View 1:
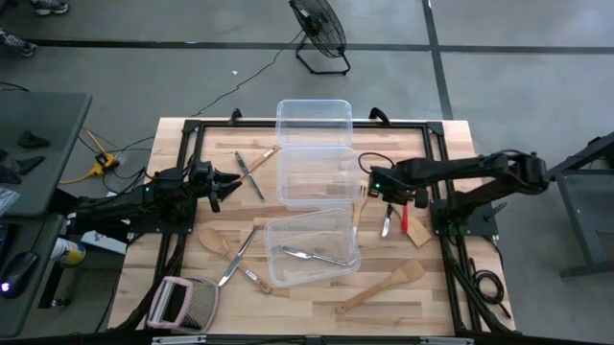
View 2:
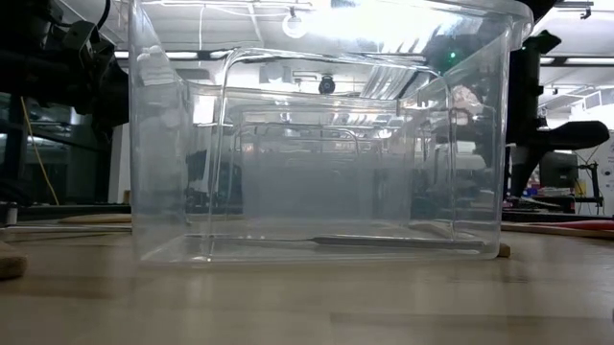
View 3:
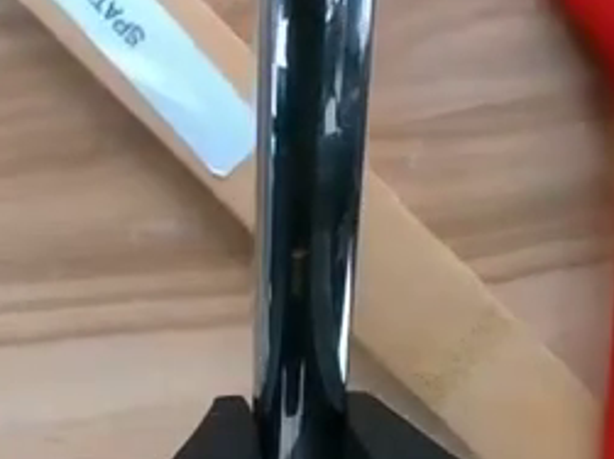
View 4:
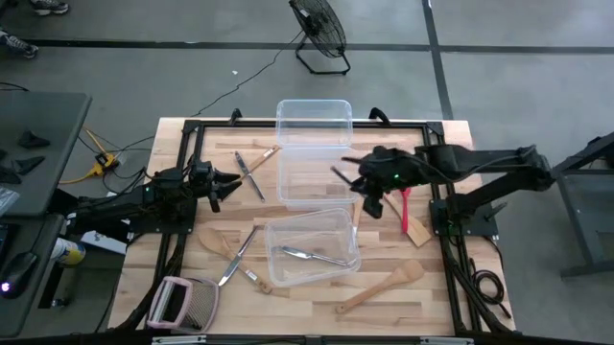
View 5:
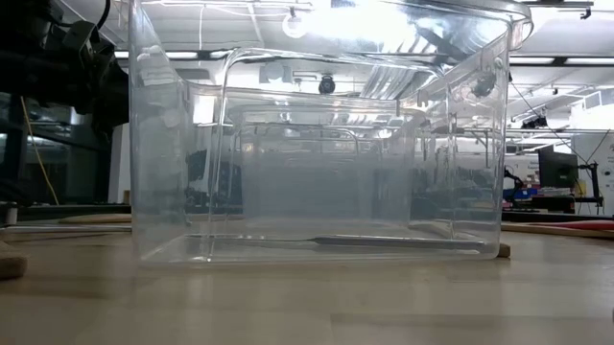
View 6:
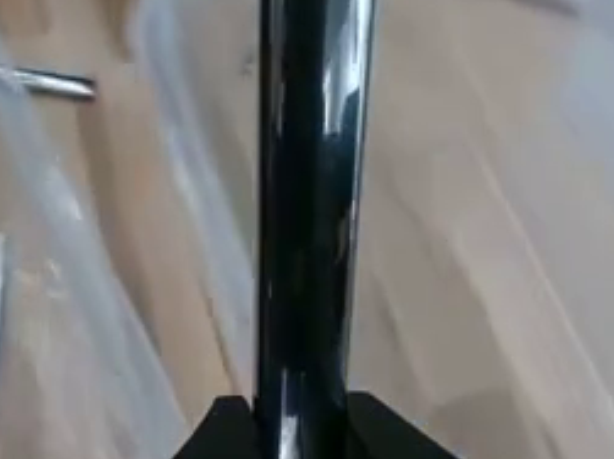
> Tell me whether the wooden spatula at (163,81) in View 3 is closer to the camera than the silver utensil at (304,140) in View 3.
No.
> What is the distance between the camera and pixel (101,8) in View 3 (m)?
0.127 metres.
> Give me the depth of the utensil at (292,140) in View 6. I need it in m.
0.089 metres.
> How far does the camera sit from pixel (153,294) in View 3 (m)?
0.145 metres.
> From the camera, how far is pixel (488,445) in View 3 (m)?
0.145 metres.
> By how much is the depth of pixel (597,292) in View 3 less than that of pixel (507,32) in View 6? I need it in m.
0.333 metres.
